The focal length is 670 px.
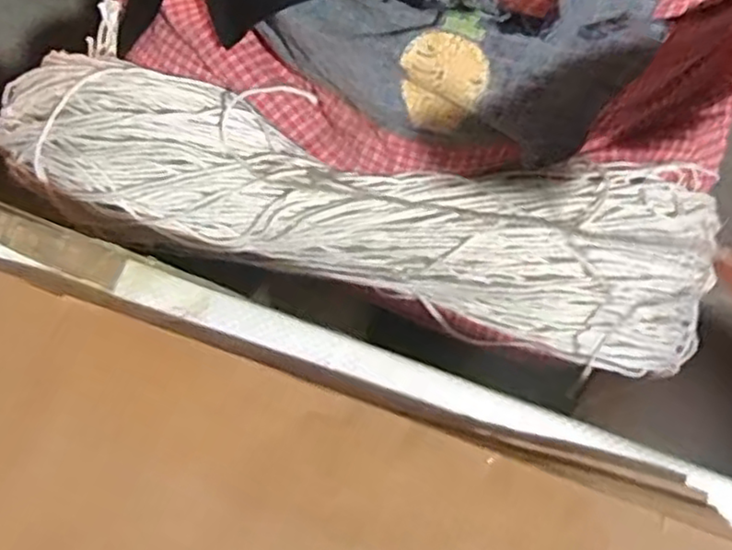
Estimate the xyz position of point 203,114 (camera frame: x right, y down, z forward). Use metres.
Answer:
(-0.097, -0.096, 0.385)

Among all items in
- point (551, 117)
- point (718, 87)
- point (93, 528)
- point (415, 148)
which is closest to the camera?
point (93, 528)

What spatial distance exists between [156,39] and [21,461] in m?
0.26

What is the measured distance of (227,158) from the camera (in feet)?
1.26

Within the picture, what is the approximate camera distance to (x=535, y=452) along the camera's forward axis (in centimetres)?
30.6

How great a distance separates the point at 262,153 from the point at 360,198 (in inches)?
2.51

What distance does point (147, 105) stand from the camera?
1.273 feet

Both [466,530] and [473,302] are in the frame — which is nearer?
[466,530]

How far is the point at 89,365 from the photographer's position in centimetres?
29.8

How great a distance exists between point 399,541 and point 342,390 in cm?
6.4

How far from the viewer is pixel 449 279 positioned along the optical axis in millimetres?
399

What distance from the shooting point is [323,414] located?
300 millimetres

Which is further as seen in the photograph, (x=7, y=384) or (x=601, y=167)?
(x=601, y=167)

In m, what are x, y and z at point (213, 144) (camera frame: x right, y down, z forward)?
(-0.090, -0.078, 0.384)

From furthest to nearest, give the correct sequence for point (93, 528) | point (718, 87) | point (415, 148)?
point (718, 87) > point (415, 148) > point (93, 528)

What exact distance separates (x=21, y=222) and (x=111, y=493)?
5.43 inches

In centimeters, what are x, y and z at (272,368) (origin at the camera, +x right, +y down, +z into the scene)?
(-4.2, 4.0, 30.5)

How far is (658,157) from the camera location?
39.4cm

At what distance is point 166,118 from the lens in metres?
0.38

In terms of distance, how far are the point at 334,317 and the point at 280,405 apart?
217mm

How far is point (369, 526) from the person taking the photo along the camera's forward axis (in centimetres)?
29.0

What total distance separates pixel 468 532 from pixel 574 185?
19.5 cm
